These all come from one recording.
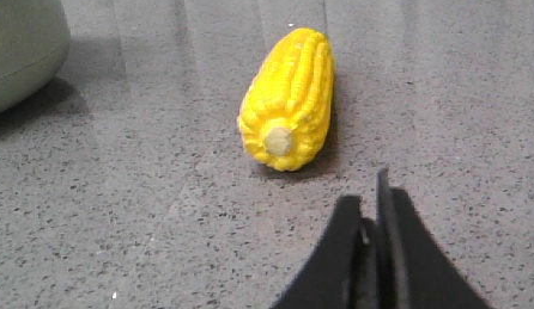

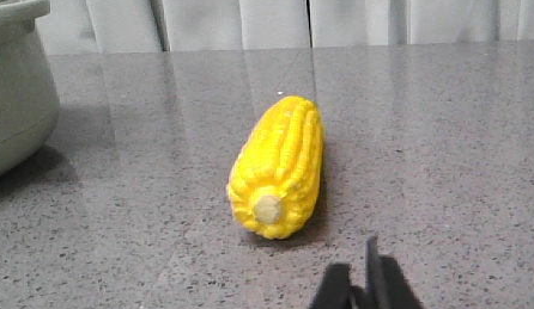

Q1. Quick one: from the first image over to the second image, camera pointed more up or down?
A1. Up.

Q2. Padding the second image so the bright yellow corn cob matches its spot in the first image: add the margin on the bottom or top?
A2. Bottom.

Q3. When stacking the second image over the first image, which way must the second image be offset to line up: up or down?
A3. Up.

